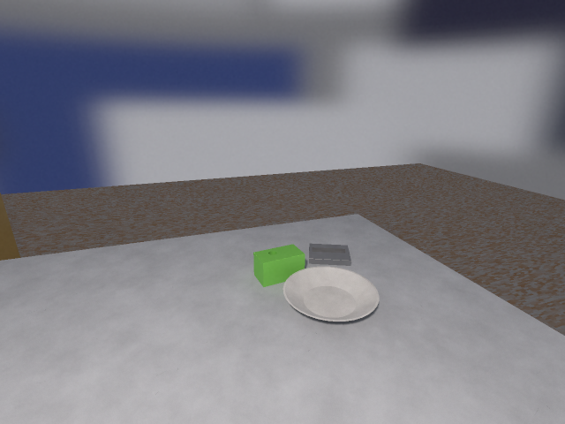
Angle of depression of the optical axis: 20°
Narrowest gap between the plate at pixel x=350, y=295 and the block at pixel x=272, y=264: 10 millimetres
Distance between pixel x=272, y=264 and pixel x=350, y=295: 135 millimetres
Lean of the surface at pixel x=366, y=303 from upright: 54°
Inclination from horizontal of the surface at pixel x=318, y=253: 5°
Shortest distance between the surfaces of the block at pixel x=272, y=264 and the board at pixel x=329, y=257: 31 millimetres
